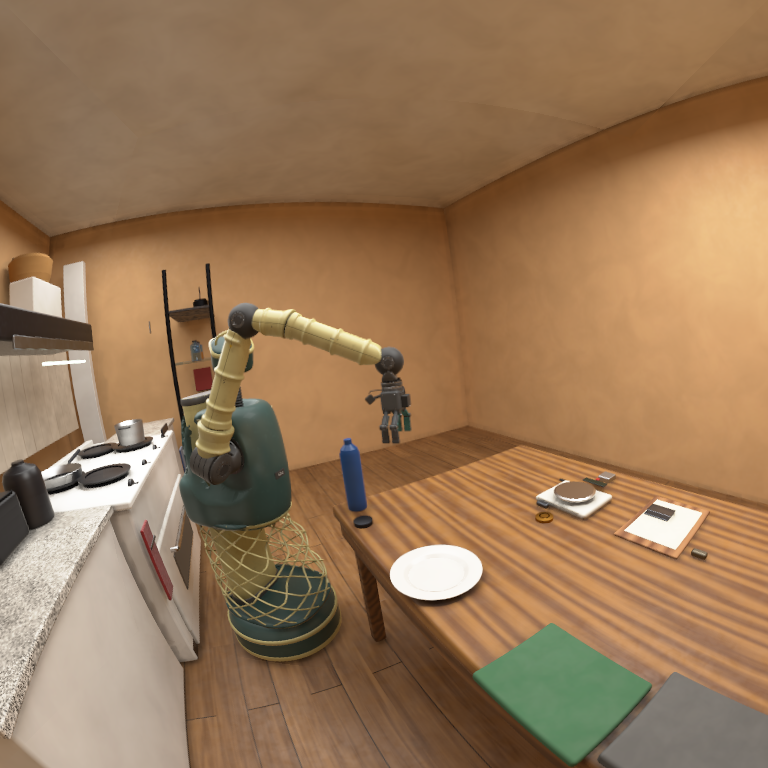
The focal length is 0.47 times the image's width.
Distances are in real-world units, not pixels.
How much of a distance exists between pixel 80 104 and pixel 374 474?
12.736ft

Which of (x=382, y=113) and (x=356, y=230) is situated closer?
(x=382, y=113)

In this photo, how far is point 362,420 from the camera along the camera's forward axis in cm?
424.6

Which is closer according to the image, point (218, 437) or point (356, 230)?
point (218, 437)

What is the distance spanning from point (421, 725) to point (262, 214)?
4332mm

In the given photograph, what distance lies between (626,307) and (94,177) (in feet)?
14.727

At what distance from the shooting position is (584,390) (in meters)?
3.076

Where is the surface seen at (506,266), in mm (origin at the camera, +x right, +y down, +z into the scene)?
(1352, -1297, 3724)

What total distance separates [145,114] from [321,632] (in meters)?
3.062

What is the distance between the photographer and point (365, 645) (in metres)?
1.385

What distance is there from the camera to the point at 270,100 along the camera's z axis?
69.28 inches

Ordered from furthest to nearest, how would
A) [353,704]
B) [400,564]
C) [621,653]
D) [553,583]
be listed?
[353,704]
[400,564]
[553,583]
[621,653]

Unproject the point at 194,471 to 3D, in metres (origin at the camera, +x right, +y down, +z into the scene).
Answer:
(-0.666, 0.308, 1.137)

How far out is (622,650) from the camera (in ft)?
1.512

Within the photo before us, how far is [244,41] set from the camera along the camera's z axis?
1163 mm

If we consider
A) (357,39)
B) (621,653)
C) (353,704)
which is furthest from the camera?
(357,39)

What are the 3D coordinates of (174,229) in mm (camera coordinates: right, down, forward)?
(-2207, -1627, 3160)

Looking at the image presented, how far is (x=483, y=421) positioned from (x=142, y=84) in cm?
478.7

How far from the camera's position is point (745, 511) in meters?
0.690

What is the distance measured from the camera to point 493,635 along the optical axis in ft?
1.988

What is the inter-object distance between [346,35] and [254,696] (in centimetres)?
314.6

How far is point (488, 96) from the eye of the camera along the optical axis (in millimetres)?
1917

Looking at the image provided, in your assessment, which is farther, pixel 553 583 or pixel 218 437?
pixel 218 437
